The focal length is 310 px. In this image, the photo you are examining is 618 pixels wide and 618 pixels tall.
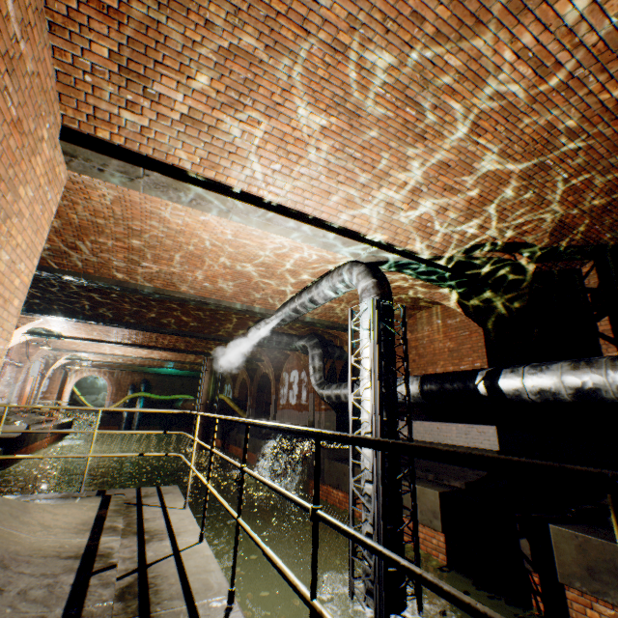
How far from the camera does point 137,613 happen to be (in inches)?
86.3

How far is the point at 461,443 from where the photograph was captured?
27.3 feet

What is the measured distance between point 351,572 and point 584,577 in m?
3.07

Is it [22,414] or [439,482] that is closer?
[439,482]

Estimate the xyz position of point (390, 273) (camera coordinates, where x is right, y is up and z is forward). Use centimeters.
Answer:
(193, 83, 730)

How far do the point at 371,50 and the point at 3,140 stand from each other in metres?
3.34

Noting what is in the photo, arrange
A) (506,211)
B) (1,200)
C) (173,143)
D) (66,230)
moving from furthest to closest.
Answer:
1. (66,230)
2. (506,211)
3. (173,143)
4. (1,200)

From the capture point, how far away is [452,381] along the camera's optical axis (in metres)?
5.88

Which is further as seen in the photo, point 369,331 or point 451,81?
point 369,331

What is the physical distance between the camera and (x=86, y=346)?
19.0 m

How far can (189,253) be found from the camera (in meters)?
7.17

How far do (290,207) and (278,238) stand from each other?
44.8 inches

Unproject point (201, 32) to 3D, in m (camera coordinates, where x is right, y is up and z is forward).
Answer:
(-1.01, 2.60, 2.91)

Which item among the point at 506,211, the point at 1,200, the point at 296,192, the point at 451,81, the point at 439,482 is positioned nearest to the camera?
the point at 1,200

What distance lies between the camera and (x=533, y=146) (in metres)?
3.98

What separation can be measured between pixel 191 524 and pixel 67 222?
5.99 meters

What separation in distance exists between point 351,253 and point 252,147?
2650 millimetres

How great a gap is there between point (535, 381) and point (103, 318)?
13399 mm

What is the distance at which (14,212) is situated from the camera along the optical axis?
2.93m

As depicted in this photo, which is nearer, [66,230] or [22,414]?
[66,230]

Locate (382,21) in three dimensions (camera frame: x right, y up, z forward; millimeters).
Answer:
(665, 2586, 2781)

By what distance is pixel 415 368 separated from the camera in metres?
10.2

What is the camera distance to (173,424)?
31.8 m
